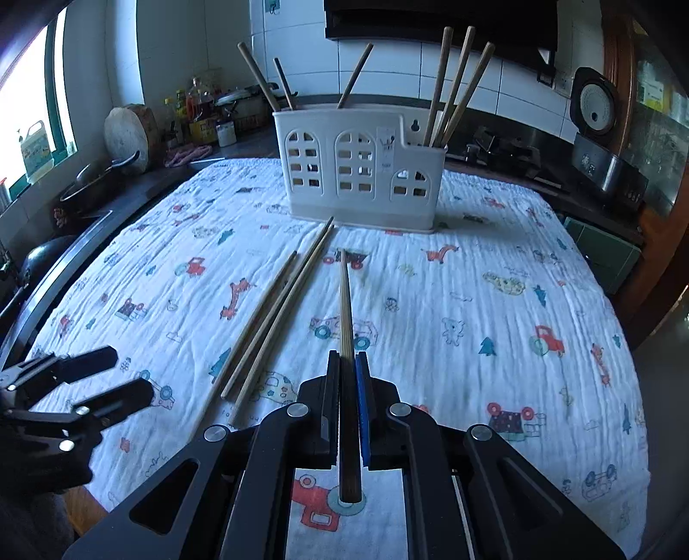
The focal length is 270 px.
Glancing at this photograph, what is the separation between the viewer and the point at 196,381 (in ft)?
0.582

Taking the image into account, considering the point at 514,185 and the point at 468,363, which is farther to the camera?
the point at 514,185

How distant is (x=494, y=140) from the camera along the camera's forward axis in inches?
24.82

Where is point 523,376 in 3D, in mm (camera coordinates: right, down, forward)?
(145, 67, 169)

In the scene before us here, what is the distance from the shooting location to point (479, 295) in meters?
0.231

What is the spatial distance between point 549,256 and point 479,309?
182 millimetres

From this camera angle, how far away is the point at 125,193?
1.915ft

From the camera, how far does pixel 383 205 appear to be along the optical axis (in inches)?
11.51

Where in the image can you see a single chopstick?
(345,302)

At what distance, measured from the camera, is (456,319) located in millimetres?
214

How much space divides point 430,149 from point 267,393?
26.8 cm

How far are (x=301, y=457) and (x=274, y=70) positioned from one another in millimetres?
1312

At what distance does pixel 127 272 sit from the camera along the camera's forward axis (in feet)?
0.895

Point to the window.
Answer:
(27, 90)

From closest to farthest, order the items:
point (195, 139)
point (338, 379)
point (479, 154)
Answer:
point (338, 379), point (479, 154), point (195, 139)

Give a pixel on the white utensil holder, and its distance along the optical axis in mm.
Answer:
[360, 172], 271 mm

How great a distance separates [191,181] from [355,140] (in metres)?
0.447

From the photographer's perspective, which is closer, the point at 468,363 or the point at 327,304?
the point at 468,363

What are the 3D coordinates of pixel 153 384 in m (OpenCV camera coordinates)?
(-0.160, 0.077, 0.171)

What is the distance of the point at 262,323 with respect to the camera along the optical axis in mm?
210

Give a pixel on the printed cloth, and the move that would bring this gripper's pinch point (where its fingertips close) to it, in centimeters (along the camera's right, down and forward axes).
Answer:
[474,302], offset (12.1, -2.8, 9.7)
